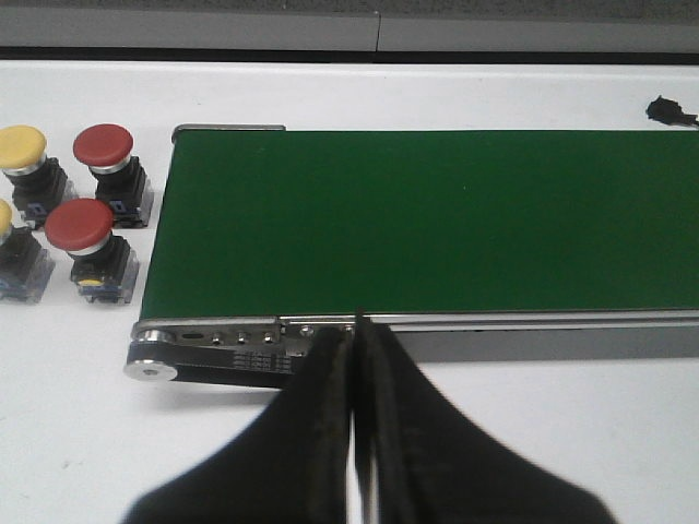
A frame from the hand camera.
If the gripper's shell got scuffed by the yellow button seen at (23,142), which side, left or right in the camera's view, would the scuff most likely be on? Answer: left
Panning which way, right or left, would be a mistake if you want the yellow button seen at (23,142) centred in the shot? Answer: right
To reach the red button seen at (103,144) from the image centre, should the gripper move towards or away from the image's left edge? Answer: towards
Counting pixel columns from the left edge, does the red button seen at (103,144) come after the middle column? Answer: no
